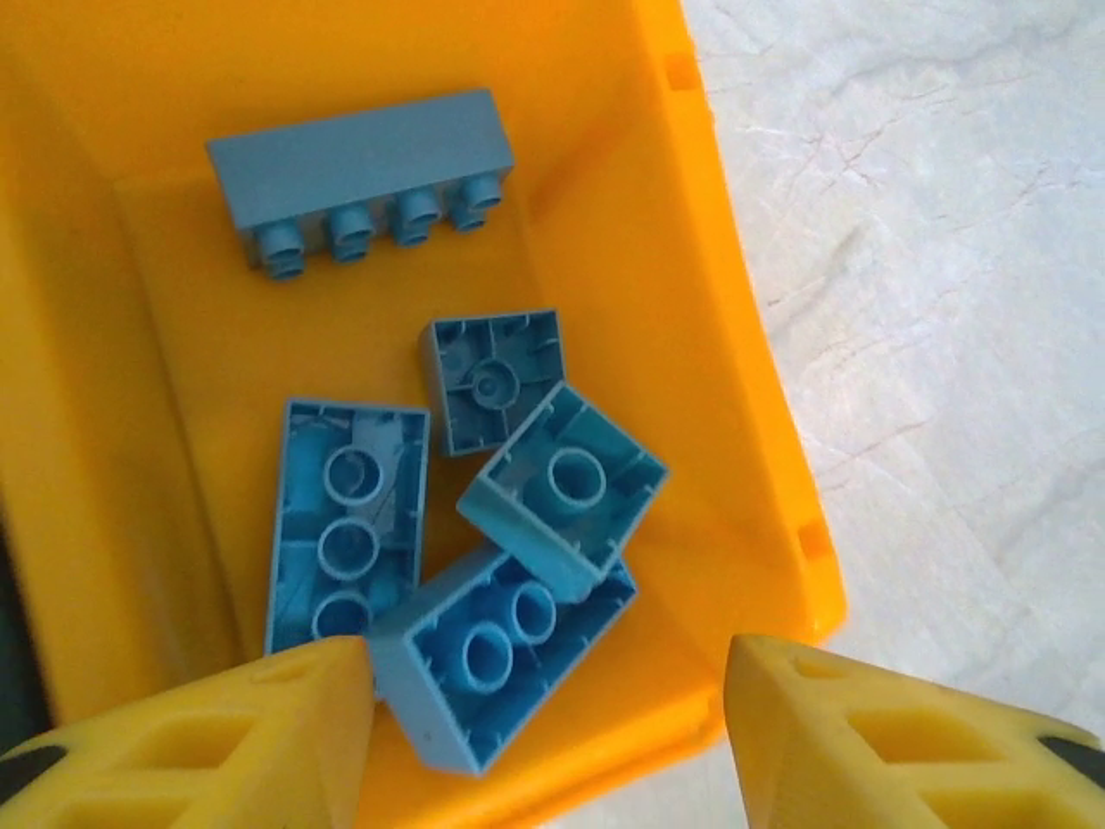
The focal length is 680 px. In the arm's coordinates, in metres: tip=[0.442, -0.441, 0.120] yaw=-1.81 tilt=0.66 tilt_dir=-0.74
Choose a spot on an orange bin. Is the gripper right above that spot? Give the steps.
Orange bin: at (746, 346)
Where the gripper would land: (467, 618)
Offset right in the picture ≈ 0.043 m
Offset up in the picture ≈ 0.051 m
Picture right, in the arm's axes = (cos(yaw), sin(yaw)) = (cos(-1.81), sin(-1.81)) = (-0.237, -0.972)
Picture up, in the arm's axes = (-sin(yaw), cos(yaw)) = (0.972, -0.237)
Move = offset right × picture right + offset up × picture up = 0.043 × (-0.237, -0.972) + 0.051 × (0.972, -0.237) = (0.039, -0.054) m
New position = tip + move = (0.442, -0.441) + (0.039, -0.054) = (0.481, -0.495) m
Length of the move = √(0.039² + (-0.054)²) = 0.067 m
Lined up (within 0.02 m)? 0.067 ≥ 0.02, so no
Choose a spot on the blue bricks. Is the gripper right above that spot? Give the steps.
Blue bricks: at (561, 484)
Where the gripper would land: (467, 618)
Offset right in the picture ≈ 0.021 m
Offset up in the picture ≈ 0.027 m
Picture right, in the arm's axes = (cos(yaw), sin(yaw)) = (cos(-1.81), sin(-1.81)) = (-0.237, -0.972)
Picture up, in the arm's axes = (-sin(yaw), cos(yaw)) = (0.972, -0.237)
Move = offset right × picture right + offset up × picture up = 0.021 × (-0.237, -0.972) + 0.027 × (0.972, -0.237) = (0.021, -0.027) m
New position = tip + move = (0.442, -0.441) + (0.021, -0.027) = (0.463, -0.468) m
Length of the move = √(0.021² + (-0.027)²) = 0.034 m
Lined up (within 0.02 m)? 0.034 ≥ 0.02, so no
